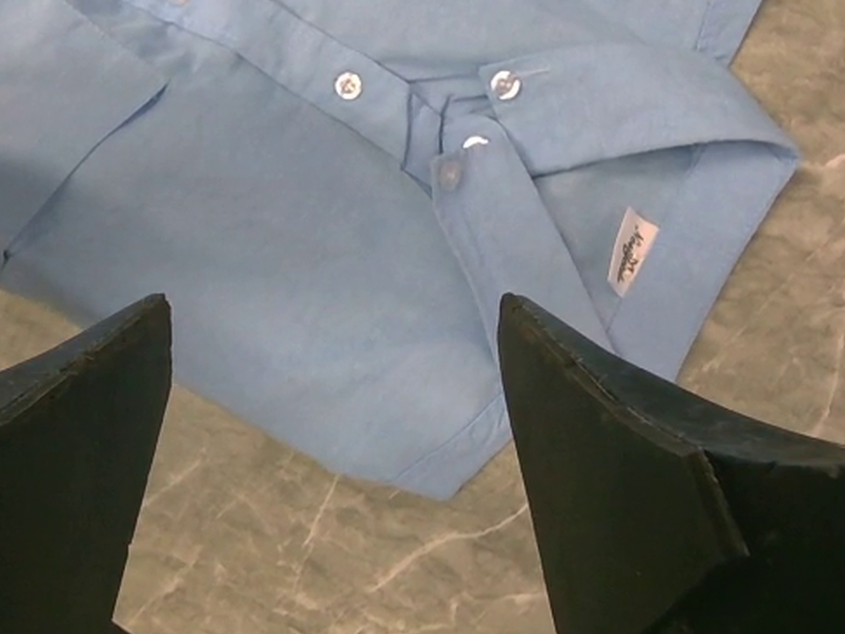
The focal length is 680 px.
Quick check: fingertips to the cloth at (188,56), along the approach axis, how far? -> 0.169 m.
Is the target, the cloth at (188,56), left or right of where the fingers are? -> Left.
